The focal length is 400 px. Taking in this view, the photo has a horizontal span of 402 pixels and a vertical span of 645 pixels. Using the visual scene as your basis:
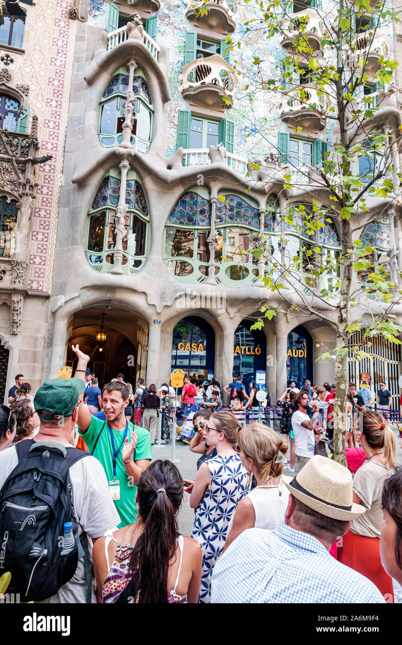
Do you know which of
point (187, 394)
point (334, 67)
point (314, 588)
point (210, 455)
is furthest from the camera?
point (187, 394)

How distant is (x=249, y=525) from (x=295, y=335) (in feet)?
54.8

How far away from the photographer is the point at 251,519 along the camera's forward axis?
243 centimetres

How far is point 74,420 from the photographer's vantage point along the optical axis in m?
2.31

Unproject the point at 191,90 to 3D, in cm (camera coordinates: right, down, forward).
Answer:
(-38, -977, 1669)

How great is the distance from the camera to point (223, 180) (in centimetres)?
1584

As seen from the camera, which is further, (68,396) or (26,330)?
(26,330)

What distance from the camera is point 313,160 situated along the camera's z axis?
1873 centimetres

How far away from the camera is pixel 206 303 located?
15.3 m

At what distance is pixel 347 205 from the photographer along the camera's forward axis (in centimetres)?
455

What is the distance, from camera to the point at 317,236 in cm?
1705

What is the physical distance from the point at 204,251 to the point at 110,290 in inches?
168

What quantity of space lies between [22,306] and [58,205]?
4.03 metres

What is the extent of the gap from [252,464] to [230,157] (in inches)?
603

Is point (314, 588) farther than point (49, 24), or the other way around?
point (49, 24)

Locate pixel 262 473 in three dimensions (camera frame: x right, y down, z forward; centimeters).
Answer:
(40, 98, 257)

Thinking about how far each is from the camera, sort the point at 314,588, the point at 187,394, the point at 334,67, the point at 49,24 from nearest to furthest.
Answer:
the point at 314,588
the point at 334,67
the point at 187,394
the point at 49,24

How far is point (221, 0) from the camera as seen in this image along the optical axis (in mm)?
16906

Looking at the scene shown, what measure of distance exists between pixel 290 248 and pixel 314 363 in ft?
17.7

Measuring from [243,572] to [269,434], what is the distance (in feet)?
4.14

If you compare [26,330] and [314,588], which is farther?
[26,330]

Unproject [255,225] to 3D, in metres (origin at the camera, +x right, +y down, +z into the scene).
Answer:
(2.27, -4.04, 16.48)

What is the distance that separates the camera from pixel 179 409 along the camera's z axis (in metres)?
12.2
